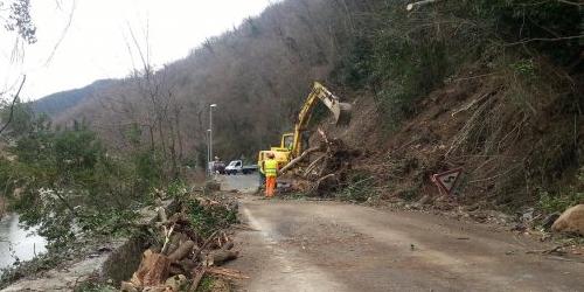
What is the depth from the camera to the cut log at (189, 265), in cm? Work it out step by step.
Edge pixels: (179, 264), (197, 264)
Actual size across the view ≈ 25.1 cm
Apparent size = 197 - 179 = 18 px
Focal length ≈ 640 px
Depth = focal length × actual size / apparent size = 640 × 25.1 / 18 = 892.4 cm
